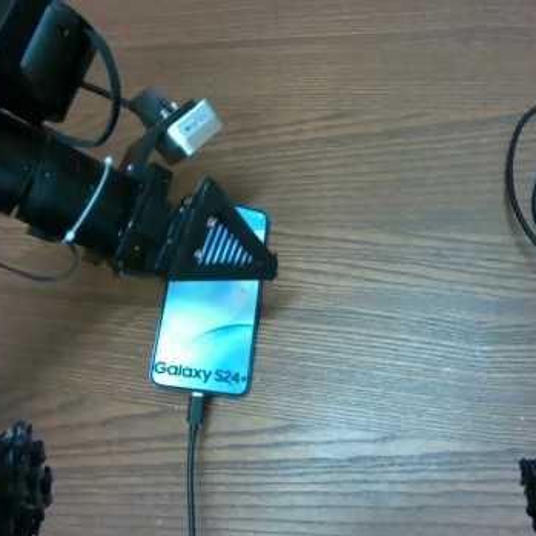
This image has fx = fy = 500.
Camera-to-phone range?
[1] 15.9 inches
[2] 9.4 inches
[1] 15.9 inches
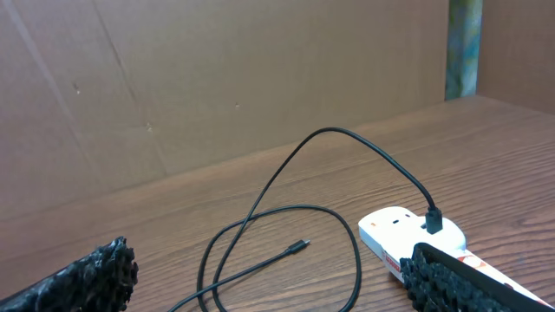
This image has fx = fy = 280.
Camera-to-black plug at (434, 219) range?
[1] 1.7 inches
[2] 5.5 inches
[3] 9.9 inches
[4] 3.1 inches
[3] 9.9 inches
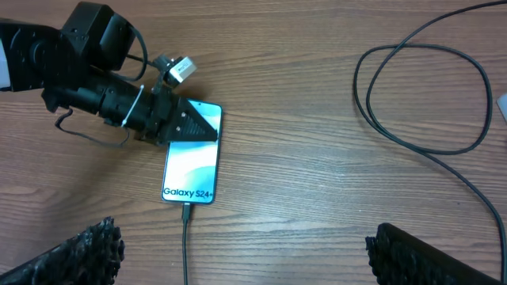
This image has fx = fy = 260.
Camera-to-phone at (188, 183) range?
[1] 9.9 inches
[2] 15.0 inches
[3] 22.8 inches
[2] 15.0 inches
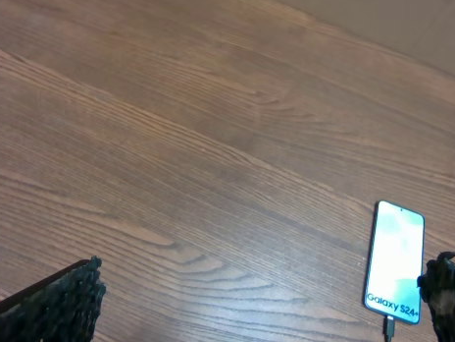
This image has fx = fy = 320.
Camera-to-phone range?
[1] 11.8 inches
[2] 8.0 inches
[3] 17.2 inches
[3] 17.2 inches
